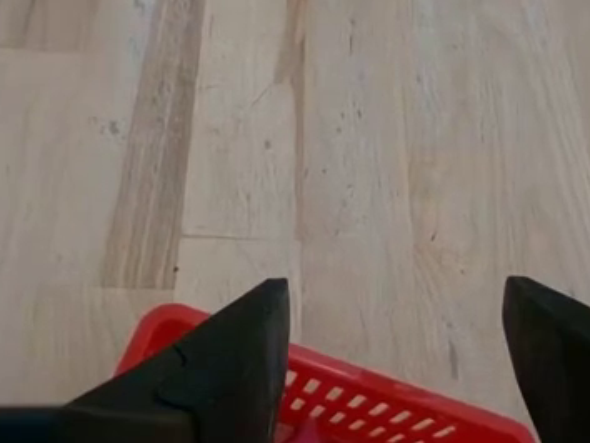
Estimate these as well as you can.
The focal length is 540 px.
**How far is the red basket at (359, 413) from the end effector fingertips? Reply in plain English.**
From the end effector fingertips to the red basket at (359, 413) it is 7.1 centimetres.

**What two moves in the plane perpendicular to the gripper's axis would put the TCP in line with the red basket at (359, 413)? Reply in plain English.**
In gripper coordinates, pointing the fingers straight at the red basket at (359, 413) calls for a shift of 0.6 centimetres to the left and 6.1 centimetres down.

